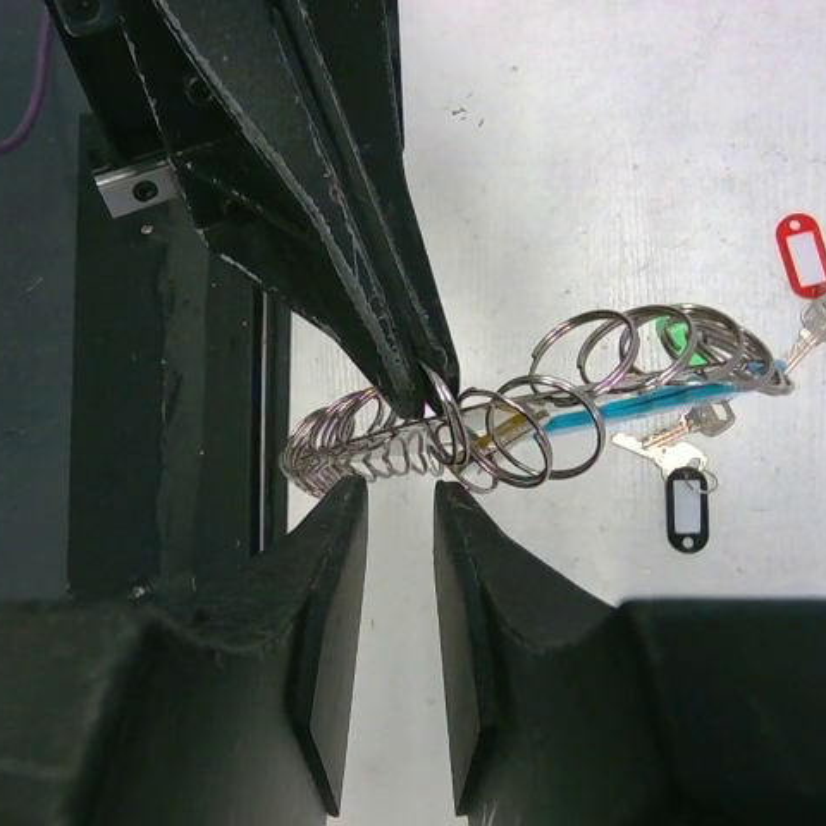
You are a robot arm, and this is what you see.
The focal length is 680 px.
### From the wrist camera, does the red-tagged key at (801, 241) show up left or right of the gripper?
right

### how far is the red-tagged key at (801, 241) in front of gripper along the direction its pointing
23.4 cm

